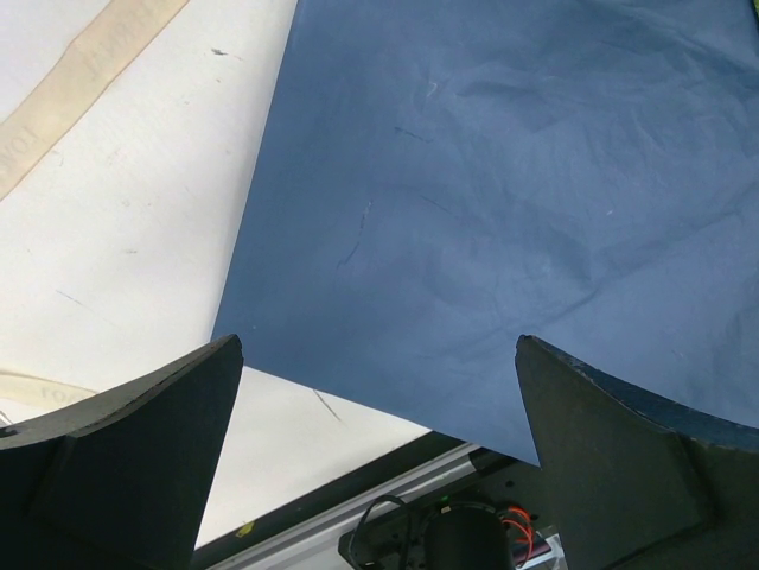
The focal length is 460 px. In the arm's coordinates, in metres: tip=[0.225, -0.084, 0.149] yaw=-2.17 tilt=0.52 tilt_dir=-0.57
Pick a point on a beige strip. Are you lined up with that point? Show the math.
Beige strip: pixel (127, 24)
Spot straight below the gripper: (390, 248)
Offset right in the picture ≈ -0.136 m
Offset up in the picture ≈ 0.120 m
Picture right, in the arm's axes = (cos(yaw), sin(yaw)) = (cos(-2.17), sin(-2.17)) = (-0.564, -0.826)
Picture up, in the arm's axes = (-sin(yaw), cos(yaw)) = (0.826, -0.564)
Move = offset right × picture right + offset up × picture up = -0.136 × (-0.564, -0.826) + 0.120 × (0.826, -0.564) = (0.176, 0.045) m
New position = tip + move = (0.225, -0.084) + (0.176, 0.045) = (0.401, -0.039) m
Length of the move = √(0.176² + 0.045²) = 0.182 m
Lined up (within 0.02 m)? 0.182 ≥ 0.02, so no
